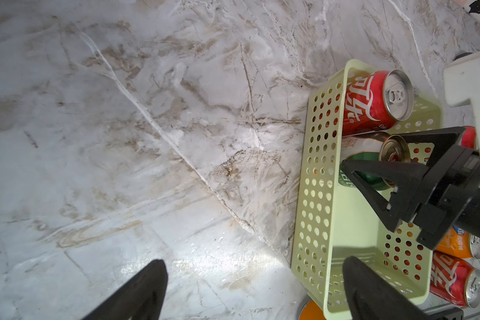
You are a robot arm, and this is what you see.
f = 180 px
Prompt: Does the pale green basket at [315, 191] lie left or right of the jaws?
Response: right

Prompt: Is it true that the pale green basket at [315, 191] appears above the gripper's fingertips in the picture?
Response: yep

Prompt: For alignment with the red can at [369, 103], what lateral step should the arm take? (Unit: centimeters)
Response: 12.6 centimeters right

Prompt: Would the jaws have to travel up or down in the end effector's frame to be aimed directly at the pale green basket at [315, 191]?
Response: down

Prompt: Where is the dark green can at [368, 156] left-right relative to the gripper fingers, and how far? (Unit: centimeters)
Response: 12.7 centimeters right

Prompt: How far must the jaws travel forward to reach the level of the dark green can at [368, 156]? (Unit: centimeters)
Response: 12.3 centimeters

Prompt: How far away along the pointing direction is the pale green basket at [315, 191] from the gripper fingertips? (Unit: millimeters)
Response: 139 millimeters

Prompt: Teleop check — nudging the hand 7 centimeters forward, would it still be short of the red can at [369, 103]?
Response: yep

